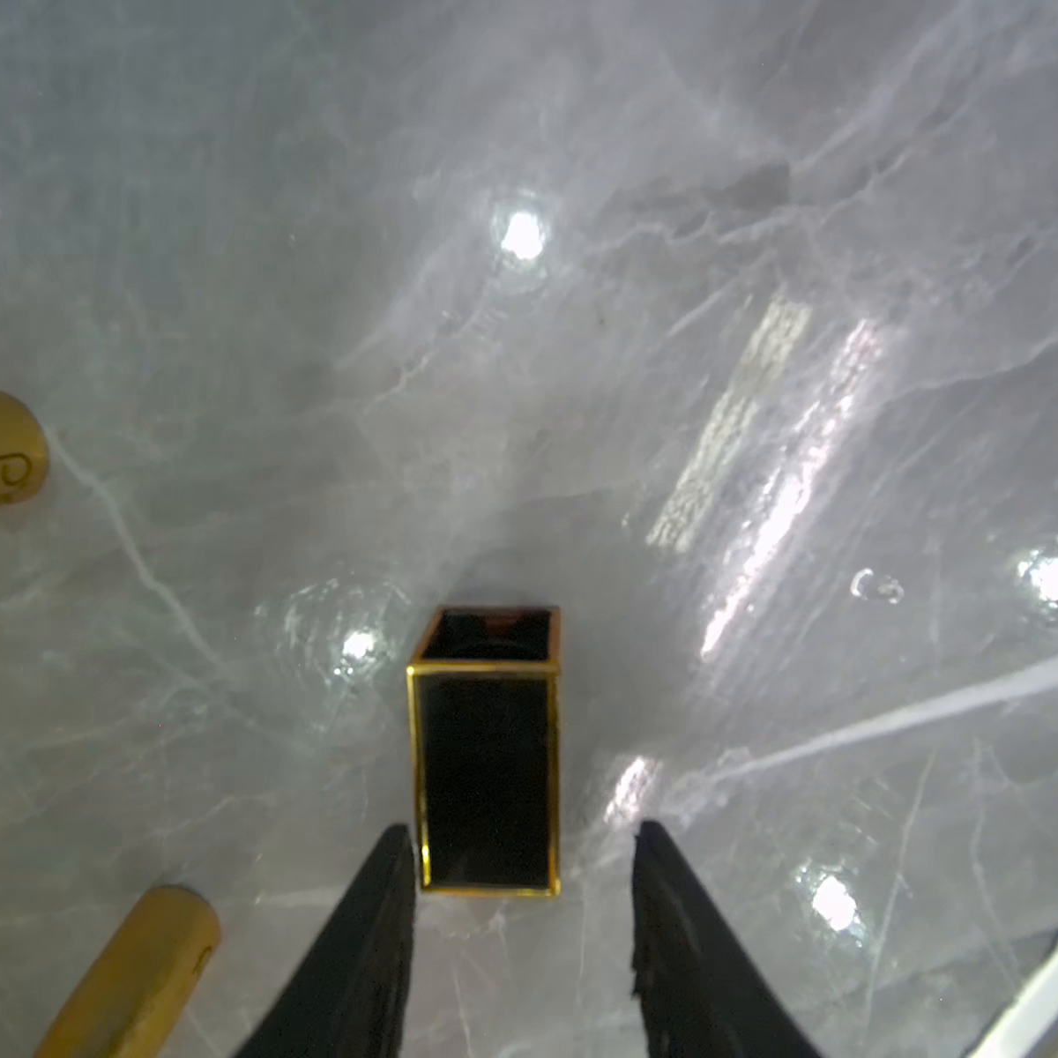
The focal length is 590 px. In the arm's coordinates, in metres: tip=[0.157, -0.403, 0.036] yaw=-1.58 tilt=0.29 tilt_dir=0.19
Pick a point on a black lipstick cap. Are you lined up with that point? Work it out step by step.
Black lipstick cap: at (485, 780)
Spot straight below the gripper: (527, 853)
Error right in the image ~ -0.006 m
Error up in the image ~ 0.014 m
Image right, in the arm's axes = (cos(yaw), sin(yaw)) = (cos(-1.58), sin(-1.58)) = (-0.009, -1.000)
Image up, in the arm's axes = (-sin(yaw), cos(yaw)) = (1.000, -0.009)
Move = error right * image right + error up * image up = -0.006 * (-0.009, -1.000) + 0.014 * (1.000, -0.009) = (0.014, 0.006) m
New position = tip + move = (0.157, -0.403) + (0.014, 0.006) = (0.171, -0.397) m
Length of the move = sqrt(0.014**2 + 0.006**2) = 0.015 m
Lined up (within 0.02 m)? 0.015 < 0.02, so yes
